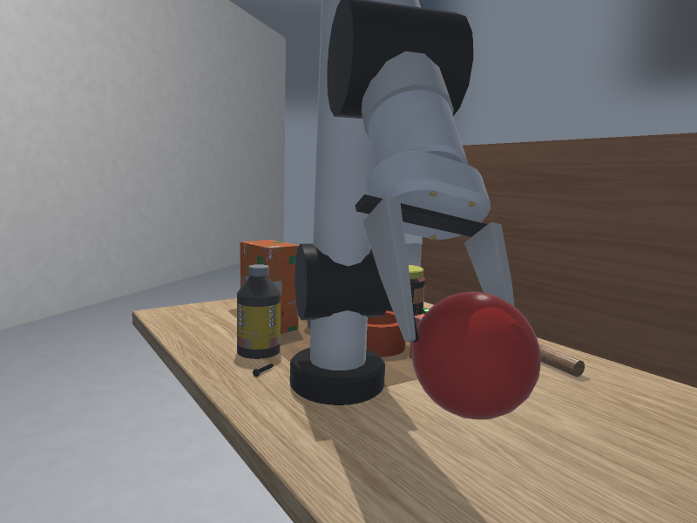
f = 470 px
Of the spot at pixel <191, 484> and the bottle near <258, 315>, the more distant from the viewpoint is the spot at pixel <191, 484>.
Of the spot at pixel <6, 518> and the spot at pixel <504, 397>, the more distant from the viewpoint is the spot at pixel <6, 518>.
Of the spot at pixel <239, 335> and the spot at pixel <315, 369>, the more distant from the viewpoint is the spot at pixel <239, 335>.
